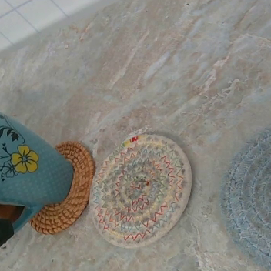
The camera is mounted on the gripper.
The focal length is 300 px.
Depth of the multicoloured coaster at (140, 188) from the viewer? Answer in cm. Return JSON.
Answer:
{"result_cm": 26.8}
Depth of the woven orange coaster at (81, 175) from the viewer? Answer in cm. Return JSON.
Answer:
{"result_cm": 32.1}
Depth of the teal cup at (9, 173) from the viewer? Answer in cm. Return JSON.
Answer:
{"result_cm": 25.2}
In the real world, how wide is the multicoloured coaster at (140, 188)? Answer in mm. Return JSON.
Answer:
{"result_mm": 106}
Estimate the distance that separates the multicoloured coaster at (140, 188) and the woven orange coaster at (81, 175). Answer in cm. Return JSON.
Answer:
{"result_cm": 8.1}
